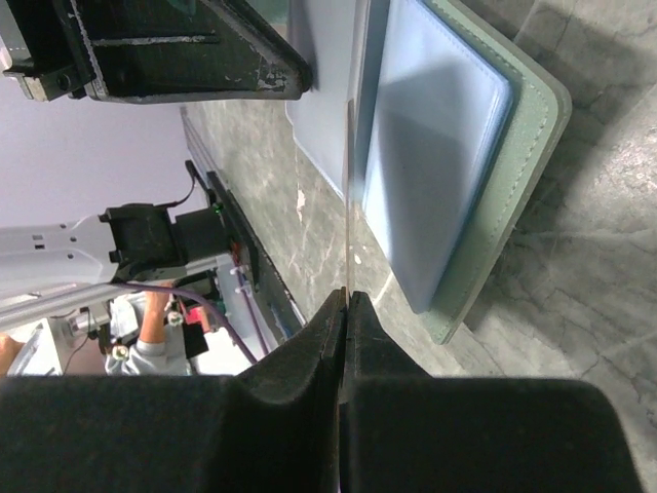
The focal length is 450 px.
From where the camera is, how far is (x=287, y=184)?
1.078 feet

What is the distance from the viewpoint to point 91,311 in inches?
41.24

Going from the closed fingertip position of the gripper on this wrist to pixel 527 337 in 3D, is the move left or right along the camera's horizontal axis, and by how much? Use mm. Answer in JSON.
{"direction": "right", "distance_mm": 55}

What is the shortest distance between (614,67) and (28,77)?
0.19 metres

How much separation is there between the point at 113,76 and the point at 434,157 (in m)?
0.14

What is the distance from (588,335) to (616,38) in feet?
0.24

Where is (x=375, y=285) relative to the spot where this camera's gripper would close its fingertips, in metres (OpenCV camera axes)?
(0.018, 0.002, 0.083)

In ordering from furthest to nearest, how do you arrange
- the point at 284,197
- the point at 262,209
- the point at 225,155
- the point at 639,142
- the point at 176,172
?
the point at 176,172 → the point at 225,155 → the point at 262,209 → the point at 284,197 → the point at 639,142

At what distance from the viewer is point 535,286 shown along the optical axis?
0.411ft

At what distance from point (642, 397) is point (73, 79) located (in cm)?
22.2

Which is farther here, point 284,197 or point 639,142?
point 284,197

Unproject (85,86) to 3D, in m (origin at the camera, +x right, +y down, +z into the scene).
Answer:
(-0.099, -0.065, 0.189)

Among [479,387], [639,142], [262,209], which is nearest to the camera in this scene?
[479,387]

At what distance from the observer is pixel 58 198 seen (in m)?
0.77

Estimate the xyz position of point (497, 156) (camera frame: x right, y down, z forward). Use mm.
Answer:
(42, -22, 106)

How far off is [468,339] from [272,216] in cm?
26.2

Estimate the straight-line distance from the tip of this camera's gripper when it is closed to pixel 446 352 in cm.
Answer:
6.1

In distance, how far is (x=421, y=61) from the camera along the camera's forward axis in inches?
4.85

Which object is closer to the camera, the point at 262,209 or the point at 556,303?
the point at 556,303

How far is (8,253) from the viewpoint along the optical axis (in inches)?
17.32

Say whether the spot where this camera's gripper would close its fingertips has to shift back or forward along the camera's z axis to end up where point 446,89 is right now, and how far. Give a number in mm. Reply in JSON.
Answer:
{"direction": "back", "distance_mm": 33}

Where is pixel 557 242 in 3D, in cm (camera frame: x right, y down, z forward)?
(6.1, -0.1, 11.3)

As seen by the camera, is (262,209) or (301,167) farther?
(262,209)

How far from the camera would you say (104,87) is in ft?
0.61

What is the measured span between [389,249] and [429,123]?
2.34 inches

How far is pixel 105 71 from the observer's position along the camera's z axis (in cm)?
18.4

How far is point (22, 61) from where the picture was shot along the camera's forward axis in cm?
17.6
